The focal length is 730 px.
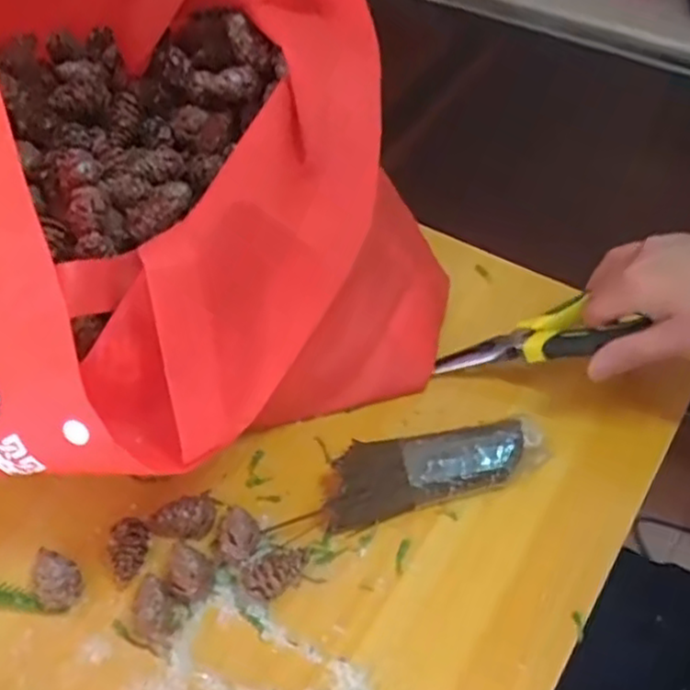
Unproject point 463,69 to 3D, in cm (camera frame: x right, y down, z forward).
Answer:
(12.1, -27.8, 74.7)

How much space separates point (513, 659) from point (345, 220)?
0.803ft

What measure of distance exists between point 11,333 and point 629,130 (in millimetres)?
610

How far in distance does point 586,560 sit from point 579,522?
23 millimetres

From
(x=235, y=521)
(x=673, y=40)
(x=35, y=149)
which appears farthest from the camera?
(x=673, y=40)

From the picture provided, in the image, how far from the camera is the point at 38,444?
32.1 cm

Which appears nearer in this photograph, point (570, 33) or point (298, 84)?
point (298, 84)

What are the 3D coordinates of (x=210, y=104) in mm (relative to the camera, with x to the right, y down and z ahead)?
(-90, -163, 508)

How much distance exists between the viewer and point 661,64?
0.599m

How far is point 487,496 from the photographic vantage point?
424 mm

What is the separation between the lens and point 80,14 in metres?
0.511

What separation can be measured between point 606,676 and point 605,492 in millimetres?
103

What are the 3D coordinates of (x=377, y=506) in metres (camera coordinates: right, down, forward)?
(0.019, 0.091, 0.409)

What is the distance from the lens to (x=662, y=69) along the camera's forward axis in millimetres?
601

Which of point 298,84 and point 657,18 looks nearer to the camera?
point 298,84

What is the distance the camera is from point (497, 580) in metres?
0.396

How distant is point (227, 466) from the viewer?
447 millimetres

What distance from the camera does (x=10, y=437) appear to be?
0.324 meters

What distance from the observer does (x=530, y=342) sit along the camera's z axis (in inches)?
17.42

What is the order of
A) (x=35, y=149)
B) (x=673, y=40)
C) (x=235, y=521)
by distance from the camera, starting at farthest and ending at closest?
1. (x=673, y=40)
2. (x=35, y=149)
3. (x=235, y=521)

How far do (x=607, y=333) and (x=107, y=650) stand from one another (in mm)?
324

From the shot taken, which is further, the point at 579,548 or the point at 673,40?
the point at 673,40

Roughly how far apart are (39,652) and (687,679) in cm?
35.0
